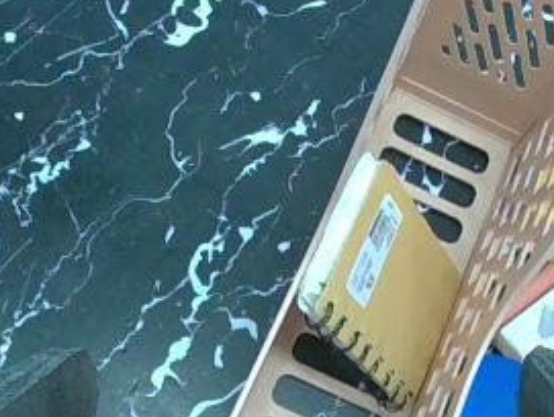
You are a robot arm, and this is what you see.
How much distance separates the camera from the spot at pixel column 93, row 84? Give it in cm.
About 45 cm.
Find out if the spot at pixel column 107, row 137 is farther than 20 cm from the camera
Yep
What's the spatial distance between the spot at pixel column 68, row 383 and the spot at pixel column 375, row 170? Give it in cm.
My estimate is 23 cm.
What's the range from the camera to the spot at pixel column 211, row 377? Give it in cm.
The spot at pixel column 211, row 377 sits about 40 cm away.
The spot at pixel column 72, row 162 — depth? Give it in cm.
It's roughly 43 cm from the lens.
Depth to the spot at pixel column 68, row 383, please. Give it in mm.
Somewhere near 141 mm.
